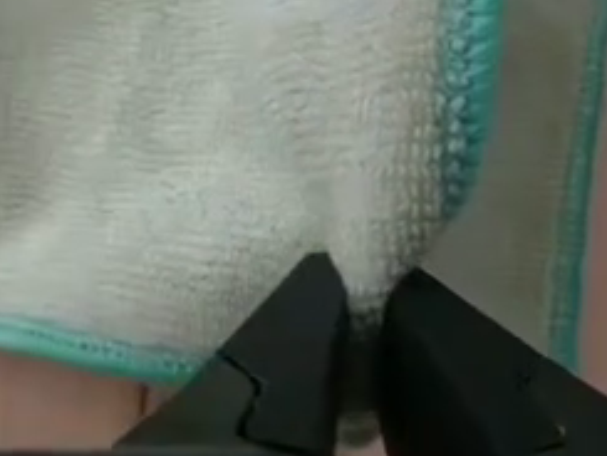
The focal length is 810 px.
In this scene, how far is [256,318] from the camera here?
0.274 ft

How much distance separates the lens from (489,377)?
0.235 ft

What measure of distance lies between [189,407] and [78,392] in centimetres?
10.5

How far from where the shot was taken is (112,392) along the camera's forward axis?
0.163 metres

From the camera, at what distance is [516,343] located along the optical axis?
79mm

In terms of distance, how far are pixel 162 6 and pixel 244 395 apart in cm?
10.2

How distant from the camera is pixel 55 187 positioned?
150mm

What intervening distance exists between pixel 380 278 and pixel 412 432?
0.019m

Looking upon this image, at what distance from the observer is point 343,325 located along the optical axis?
0.087 m

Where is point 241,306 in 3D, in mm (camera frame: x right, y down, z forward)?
(-10, 12, 128)

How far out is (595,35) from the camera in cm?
16.8

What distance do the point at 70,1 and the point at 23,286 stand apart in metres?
0.055

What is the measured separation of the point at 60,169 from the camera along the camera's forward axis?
150 mm

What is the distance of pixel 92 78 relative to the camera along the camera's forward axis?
0.497ft

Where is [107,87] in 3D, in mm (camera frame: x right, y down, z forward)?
(-37, -27, 151)

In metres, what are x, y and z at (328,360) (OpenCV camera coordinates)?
(0.002, 0.012, 0.076)

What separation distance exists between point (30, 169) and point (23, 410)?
0.048m
